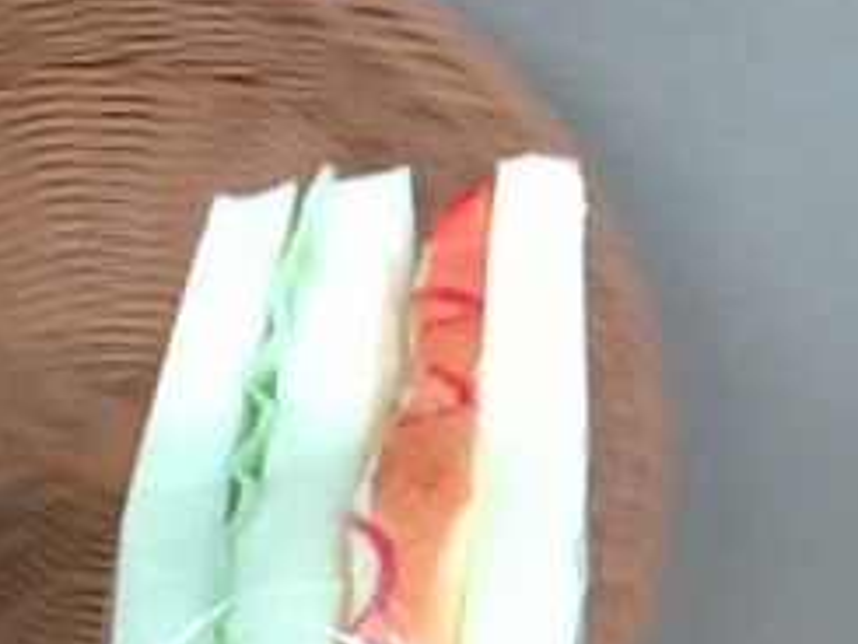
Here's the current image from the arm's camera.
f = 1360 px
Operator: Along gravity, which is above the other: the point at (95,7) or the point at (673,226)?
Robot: the point at (95,7)
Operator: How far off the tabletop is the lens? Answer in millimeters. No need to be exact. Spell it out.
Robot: four hundred millimetres
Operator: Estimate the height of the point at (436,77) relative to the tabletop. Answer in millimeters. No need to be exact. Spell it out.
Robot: fifty-nine millimetres
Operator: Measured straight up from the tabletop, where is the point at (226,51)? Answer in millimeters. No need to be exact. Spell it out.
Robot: twenty-four millimetres
